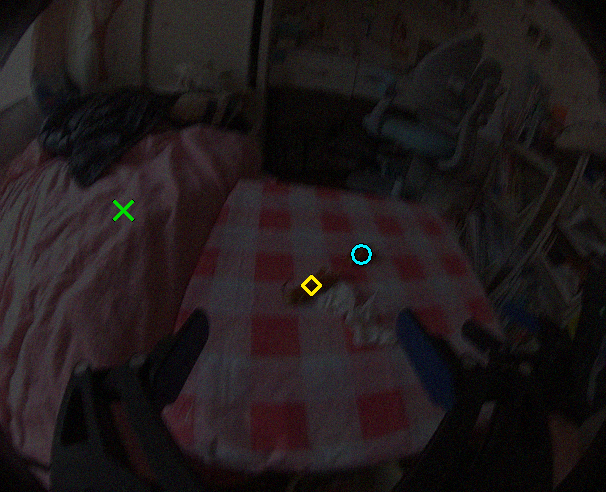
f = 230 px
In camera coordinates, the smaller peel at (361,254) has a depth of 13.8 in.
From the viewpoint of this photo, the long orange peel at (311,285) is 11.4 in away.
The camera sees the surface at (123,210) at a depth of 11.7 in.
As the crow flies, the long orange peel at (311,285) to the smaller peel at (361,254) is 4.1 in.
